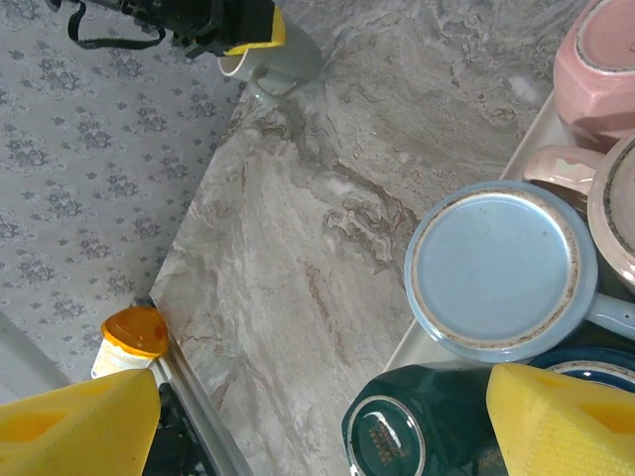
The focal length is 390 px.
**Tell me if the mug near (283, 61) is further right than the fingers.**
no

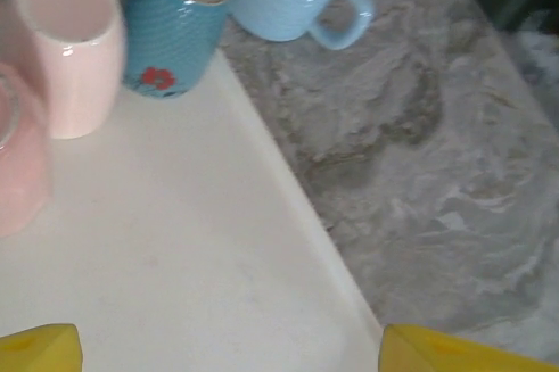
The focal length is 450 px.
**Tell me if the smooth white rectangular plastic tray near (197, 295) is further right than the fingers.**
no

